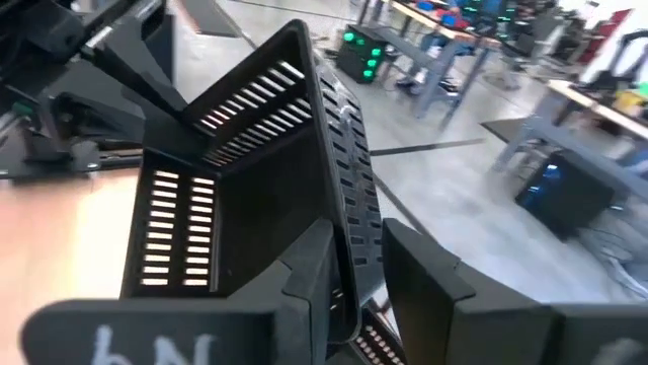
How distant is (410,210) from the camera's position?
2002 mm

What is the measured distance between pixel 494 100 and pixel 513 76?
0.803 meters

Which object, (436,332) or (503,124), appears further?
(503,124)

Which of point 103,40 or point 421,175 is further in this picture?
point 421,175

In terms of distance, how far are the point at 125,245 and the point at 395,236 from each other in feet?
1.572

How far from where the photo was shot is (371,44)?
3398 millimetres

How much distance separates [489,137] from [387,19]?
1712 millimetres

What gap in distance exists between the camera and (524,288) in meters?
1.745

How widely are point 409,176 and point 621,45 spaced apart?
1.577 metres

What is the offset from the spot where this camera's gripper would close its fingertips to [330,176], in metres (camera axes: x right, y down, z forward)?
(-0.008, -0.020, 0.015)

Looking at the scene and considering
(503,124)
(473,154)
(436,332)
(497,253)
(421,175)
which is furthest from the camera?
(503,124)

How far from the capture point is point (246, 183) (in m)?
0.250

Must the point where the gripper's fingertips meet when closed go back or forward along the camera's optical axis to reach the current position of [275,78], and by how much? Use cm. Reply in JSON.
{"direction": "forward", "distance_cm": 8.3}

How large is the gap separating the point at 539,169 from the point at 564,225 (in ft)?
1.361

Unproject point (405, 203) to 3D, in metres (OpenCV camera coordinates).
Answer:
(0.504, 0.132, 2.045)

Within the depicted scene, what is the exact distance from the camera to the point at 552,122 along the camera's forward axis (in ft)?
8.441

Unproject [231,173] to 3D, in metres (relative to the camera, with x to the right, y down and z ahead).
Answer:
(-0.074, -0.006, 0.262)

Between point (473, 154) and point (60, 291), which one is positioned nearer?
point (60, 291)

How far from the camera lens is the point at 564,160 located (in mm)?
2200

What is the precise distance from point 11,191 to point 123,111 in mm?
448

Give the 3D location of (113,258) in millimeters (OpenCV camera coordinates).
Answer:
(-285, 103, 441)

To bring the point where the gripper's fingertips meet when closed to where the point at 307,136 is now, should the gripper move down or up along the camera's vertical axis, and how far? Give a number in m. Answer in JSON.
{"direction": "up", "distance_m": 0.049}

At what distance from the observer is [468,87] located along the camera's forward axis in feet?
11.529

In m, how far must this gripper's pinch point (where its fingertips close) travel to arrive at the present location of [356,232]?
0.020

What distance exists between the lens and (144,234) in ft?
0.724

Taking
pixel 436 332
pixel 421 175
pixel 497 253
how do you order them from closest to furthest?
1. pixel 436 332
2. pixel 497 253
3. pixel 421 175

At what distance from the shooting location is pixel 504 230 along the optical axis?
211.6cm
